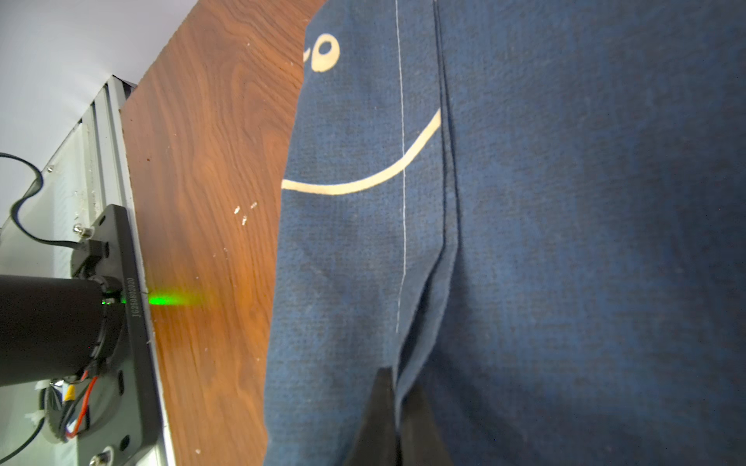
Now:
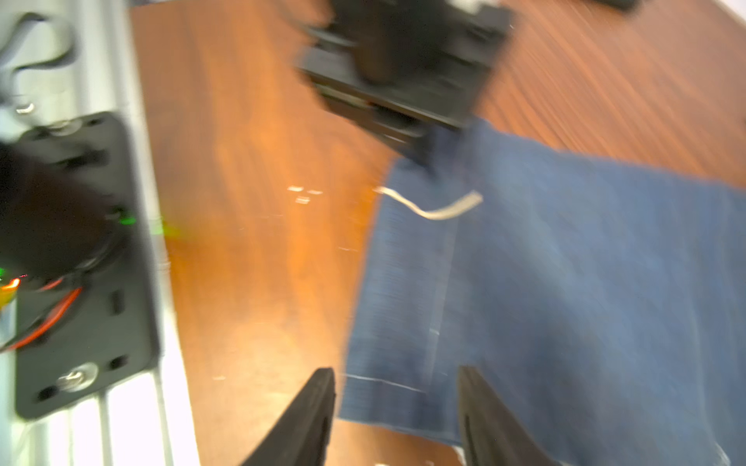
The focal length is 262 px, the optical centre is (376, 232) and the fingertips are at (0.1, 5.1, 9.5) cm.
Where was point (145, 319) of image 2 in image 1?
[137, 395]
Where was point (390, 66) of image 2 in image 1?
out of view
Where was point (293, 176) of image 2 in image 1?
[232, 196]
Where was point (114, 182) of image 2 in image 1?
[115, 267]
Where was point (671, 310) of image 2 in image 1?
out of view
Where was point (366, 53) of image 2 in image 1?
out of view
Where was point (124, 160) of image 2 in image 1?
[120, 244]
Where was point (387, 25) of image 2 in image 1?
out of view
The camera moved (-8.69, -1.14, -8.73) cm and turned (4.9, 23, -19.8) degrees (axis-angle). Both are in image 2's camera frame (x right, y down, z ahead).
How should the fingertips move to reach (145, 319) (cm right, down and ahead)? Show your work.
Same point in image 1: (137, 395)
Lens distortion: small
Without the rotation = (137, 395) rotated by (-4.9, -23, 19.8) degrees = (-362, 383)
Disparity in x = -362 - 145 = -507 px
Pixels from centre = -362 - 376 = -738 px
Depth = (focal length × move right - pixels from centre × move ahead) / disparity = (262 × (-8.69) - (-738) × (-8.73)) / (-507) = (-2276.78 - 6442.74) / (-507) = -8719.52 / (-507) = 17.2 cm
Right of the camera ≈ -15.2 cm
Down from the camera ≈ 5.4 cm
Offset = (right, down, depth) - fingertips = (-15.2, 5.4, 17.2) - (0.1, 5.1, 9.5) = (-15.3, 0.3, 7.7) cm
Between the fingers? no
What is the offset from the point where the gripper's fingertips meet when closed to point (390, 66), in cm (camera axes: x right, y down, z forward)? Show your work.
Same point in image 1: out of view, so can't triangulate
Depth by eye ≈ 12.4 cm
Right of the camera ≈ 0.7 cm
Down from the camera ≈ -7.4 cm
Offset = (right, down, depth) - fingertips = (0.7, -7.4, 12.4) - (0.1, 5.1, 9.5) = (0.6, -12.5, 2.9) cm
Between the fingers? no
